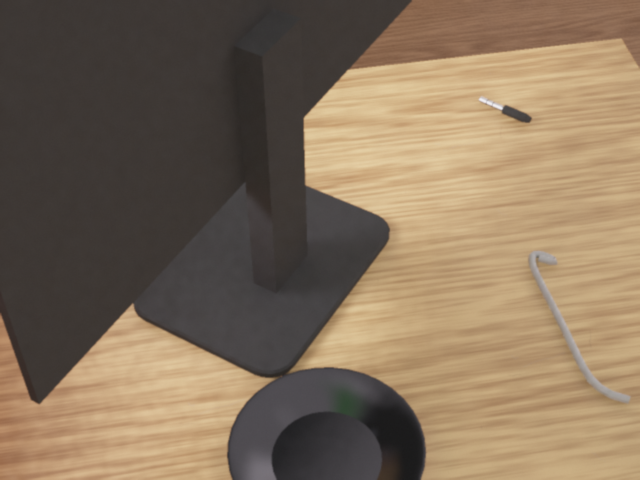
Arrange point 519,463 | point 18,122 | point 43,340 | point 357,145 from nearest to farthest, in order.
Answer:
point 18,122
point 43,340
point 519,463
point 357,145

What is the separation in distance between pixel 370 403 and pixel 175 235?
22.0 cm

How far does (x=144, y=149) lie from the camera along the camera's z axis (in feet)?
2.507

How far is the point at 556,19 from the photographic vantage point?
2.635 m

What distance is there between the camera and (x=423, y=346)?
974 millimetres

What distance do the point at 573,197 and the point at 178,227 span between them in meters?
0.444

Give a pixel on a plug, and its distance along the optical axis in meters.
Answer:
[507, 110], 1.180 meters

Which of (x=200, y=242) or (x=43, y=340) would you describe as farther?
(x=200, y=242)

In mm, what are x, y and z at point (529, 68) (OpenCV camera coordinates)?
(238, -195, 1243)

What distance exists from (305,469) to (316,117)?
44.0cm

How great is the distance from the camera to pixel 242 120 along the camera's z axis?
86.8 centimetres

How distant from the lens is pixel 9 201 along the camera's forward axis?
25.75 inches

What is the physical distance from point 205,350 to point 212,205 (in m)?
0.152

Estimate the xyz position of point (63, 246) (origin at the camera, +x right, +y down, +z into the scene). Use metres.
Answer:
(-0.169, 0.004, 0.722)

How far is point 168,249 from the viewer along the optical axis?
0.849 metres

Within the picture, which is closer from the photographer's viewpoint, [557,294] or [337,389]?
[337,389]

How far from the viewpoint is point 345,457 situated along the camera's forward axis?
89.2 cm

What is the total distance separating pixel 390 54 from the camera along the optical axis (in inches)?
100.32
